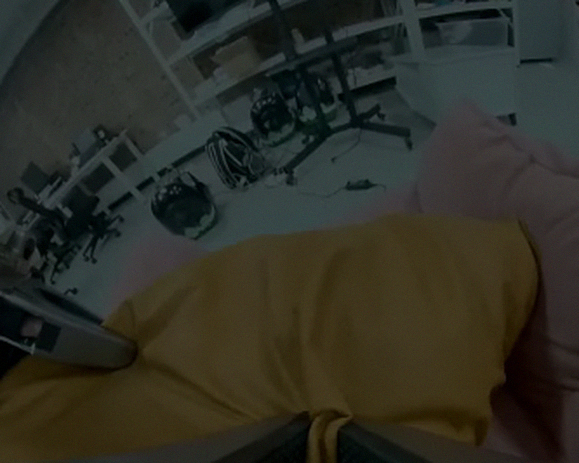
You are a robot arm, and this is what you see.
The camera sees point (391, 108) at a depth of 1.83 meters.
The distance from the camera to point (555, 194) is 0.15 meters.
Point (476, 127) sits 0.25 meters from the camera.
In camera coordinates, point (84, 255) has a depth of 2.70 meters.
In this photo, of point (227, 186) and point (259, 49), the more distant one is point (259, 49).
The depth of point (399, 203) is 0.42 meters.
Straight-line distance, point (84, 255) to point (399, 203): 3.43 meters.
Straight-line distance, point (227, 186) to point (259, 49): 1.42 meters.
